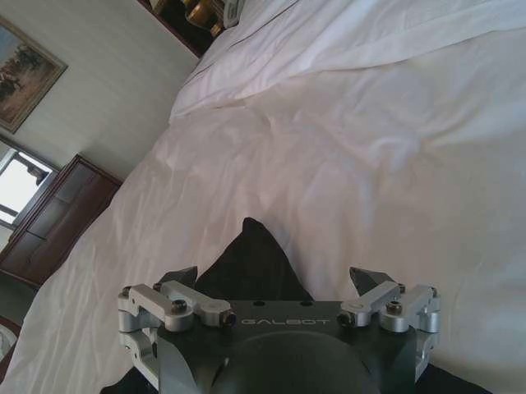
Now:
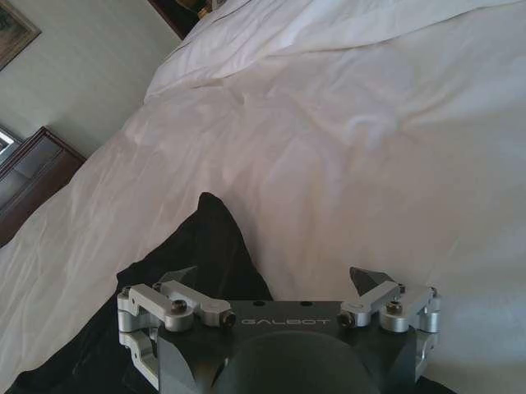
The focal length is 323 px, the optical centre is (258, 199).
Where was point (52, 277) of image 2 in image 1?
[111, 300]
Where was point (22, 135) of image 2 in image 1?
[59, 164]
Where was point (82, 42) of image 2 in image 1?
[105, 70]
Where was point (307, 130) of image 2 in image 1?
[335, 153]
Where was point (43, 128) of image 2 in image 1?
[77, 156]
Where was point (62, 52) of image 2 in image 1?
[88, 82]
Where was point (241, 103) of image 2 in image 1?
[268, 126]
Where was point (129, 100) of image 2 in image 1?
[152, 119]
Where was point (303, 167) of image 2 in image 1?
[336, 189]
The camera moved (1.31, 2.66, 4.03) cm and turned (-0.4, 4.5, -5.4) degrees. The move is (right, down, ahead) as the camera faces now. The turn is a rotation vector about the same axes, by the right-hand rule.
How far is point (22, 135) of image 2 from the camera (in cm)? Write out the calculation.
Match in image 1: (59, 164)
Lens distortion: small
Corrected for the turn = (59, 164) rotated by (0.4, -4.5, 5.4) degrees = (27, 139)
Disparity in x = 27 − 22 = 5 px, too small to triangulate
Estimated depth ≈ 288.1 cm
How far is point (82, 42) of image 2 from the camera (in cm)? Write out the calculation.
Match in image 1: (105, 70)
Lens distortion: small
Corrected for the turn = (105, 70) rotated by (0.4, -4.5, 5.4) degrees = (86, 46)
Disparity in x = 86 − 82 = 4 px, too small to triangulate
Estimated depth ≈ 295.5 cm
